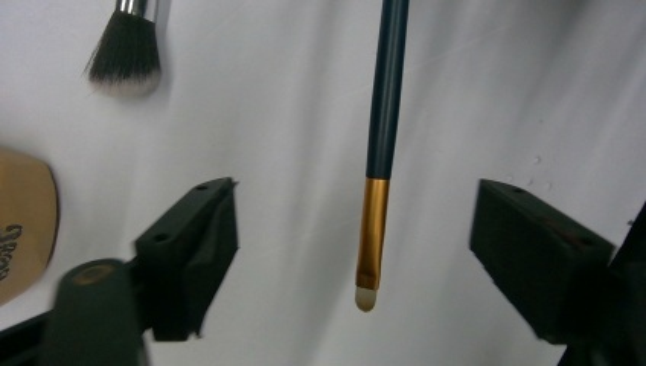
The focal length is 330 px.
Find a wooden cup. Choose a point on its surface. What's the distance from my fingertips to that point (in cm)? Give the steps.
Where the fingertips would meet: pixel (351, 205), depth ≈ 11.4 cm
Wooden cup: pixel (22, 221), depth ≈ 14.4 cm
Ahead = object depth − fingertip depth = 14.4 − 11.4 = 3.0 cm
Right of the fingertips ≈ -14.2 cm
Down from the fingertips ≈ 0.9 cm
Total distance = √(ahead² + right² + down²) = √(3.0² + (-14.2)² + 0.9²) = 14.5 cm
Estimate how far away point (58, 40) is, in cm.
15.2
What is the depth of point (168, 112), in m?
0.16
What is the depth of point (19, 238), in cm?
14.4
